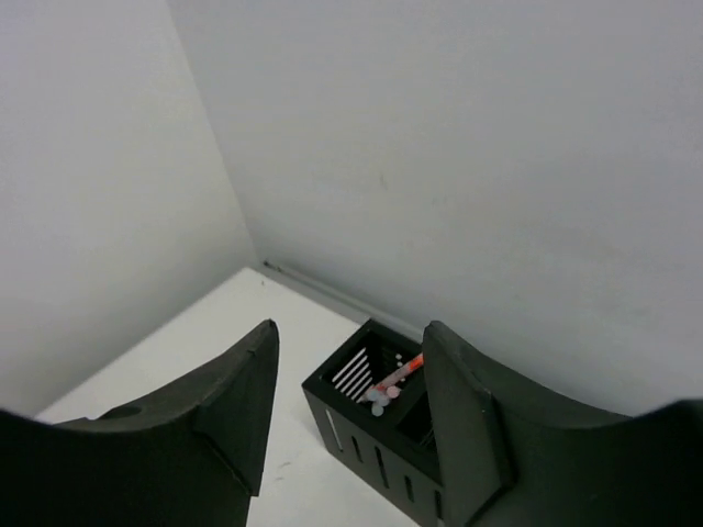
[INFO] distance from point (264, 242) to point (464, 470) (centimeters): 83
[INFO] distance point (307, 356) to point (681, 30) (centimeters): 52
[INFO] point (264, 242) compared to point (681, 30), nearer: point (681, 30)
